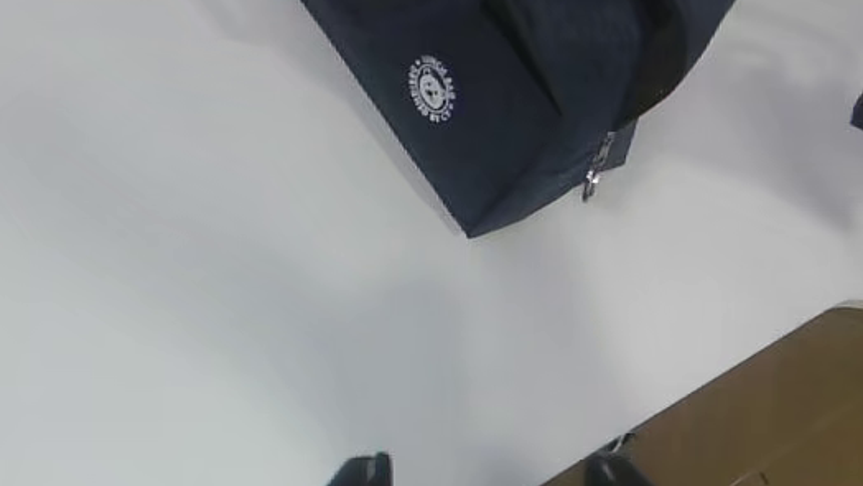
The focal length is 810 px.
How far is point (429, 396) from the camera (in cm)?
45.8
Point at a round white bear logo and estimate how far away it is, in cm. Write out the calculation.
Location: (432, 89)
Opposite edges: (421, 56), (442, 120)
Apparent span = √((442 − 421)² + (120 − 56)²) = 67 px
True span ≈ 3.5 cm
Distance from the camera = focal length × true span ÷ apparent span = 810 × 3.5 ÷ 67 = 42.3 cm
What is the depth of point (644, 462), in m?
1.251
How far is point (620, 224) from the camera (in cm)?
51.0
